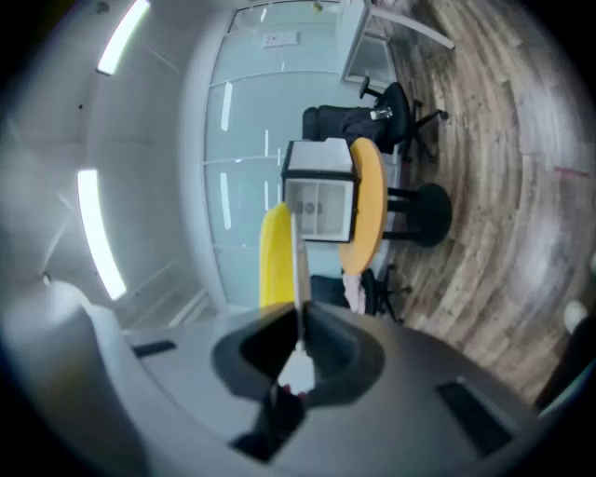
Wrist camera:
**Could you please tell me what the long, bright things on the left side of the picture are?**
Ceiling lights

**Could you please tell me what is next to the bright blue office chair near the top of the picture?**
The office chair is black, not blue; a round-edged table is next to it.

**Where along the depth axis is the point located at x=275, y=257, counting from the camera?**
Relative to the camera, the point located at x=275, y=257 sits at a depth of 0.4 feet.

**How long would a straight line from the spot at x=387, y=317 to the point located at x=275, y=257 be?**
The vector from the spot at x=387, y=317 to the point located at x=275, y=257 has a length of 6.4 feet.

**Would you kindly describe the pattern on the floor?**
The floor has a wood-grain plank pattern in greyish-brown tones.

